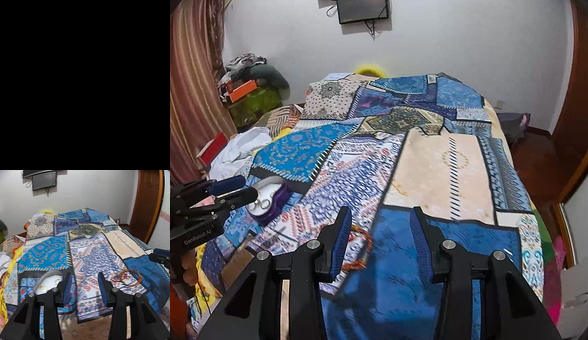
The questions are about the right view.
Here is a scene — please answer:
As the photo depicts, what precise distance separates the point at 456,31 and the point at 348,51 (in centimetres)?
93.4

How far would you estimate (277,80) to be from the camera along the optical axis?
4.438ft

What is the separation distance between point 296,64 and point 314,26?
0.439m

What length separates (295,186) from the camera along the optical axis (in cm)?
32.6

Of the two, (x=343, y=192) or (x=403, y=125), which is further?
(x=403, y=125)

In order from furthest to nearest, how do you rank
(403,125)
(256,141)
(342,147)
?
(256,141) > (403,125) > (342,147)

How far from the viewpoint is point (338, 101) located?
637mm

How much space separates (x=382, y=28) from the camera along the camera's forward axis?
1.049 meters

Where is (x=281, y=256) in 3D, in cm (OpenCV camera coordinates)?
(-4.9, 4.3, 6.8)

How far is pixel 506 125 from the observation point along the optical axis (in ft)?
3.806

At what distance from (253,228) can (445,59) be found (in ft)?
5.207

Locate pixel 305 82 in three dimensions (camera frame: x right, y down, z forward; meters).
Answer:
(-0.746, -0.884, 1.481)

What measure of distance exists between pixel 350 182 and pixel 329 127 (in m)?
0.310

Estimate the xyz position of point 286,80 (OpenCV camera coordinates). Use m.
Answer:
(-0.972, -0.939, 1.451)

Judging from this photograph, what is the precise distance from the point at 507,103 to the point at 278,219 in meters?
1.910

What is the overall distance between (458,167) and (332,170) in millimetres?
248

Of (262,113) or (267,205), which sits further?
(262,113)

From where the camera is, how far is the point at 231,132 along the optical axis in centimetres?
133.3

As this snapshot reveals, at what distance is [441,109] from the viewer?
557 millimetres

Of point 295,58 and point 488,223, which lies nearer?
point 488,223

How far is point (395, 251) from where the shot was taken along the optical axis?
0.172m

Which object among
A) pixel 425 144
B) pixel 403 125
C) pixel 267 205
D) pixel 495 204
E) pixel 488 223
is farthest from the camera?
pixel 403 125

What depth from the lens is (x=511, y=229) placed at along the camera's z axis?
18.3 centimetres
